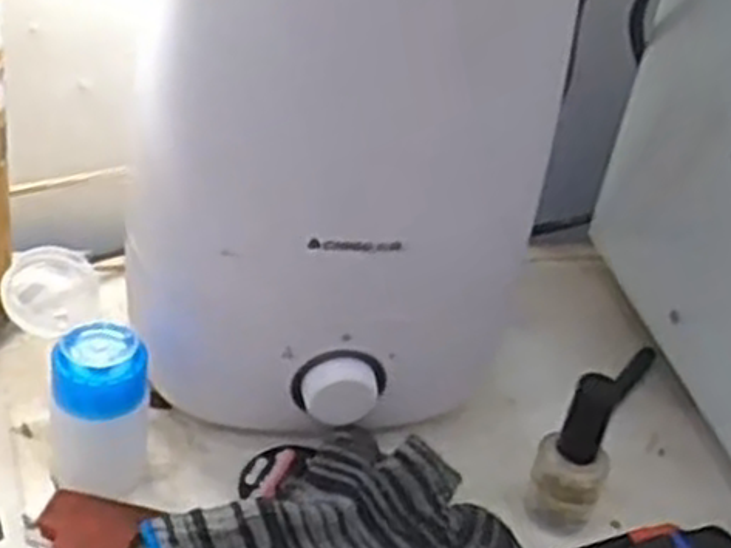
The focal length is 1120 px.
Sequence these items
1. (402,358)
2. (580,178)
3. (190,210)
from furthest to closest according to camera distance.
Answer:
1. (580,178)
2. (402,358)
3. (190,210)

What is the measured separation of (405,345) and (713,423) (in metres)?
0.163

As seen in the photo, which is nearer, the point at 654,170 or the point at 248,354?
the point at 248,354

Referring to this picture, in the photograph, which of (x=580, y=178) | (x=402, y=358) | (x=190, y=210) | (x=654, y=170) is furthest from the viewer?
(x=580, y=178)

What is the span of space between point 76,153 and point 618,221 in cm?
30.2

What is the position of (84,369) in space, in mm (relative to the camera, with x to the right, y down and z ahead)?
(-118, 40, 462)

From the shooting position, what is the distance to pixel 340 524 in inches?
18.61

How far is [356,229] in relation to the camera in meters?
0.453

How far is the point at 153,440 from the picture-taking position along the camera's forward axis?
52.6 centimetres

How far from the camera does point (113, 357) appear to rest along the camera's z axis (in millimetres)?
467

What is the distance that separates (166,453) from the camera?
1.712ft

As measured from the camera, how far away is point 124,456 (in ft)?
1.633

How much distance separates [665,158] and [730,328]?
3.73 inches

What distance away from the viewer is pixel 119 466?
49.7 centimetres

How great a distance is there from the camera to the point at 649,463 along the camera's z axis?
569mm

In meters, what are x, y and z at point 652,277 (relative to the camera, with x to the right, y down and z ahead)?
(0.149, 0.001, 0.593)

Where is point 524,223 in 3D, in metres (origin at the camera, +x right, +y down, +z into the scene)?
(0.072, -0.023, 0.513)

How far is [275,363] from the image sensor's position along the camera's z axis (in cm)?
49.1

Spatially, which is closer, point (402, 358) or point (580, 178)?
point (402, 358)

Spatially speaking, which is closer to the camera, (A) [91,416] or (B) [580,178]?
(A) [91,416]

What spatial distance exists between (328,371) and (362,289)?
0.044 metres

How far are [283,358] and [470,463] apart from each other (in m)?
0.118

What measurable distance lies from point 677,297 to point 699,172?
0.066 meters
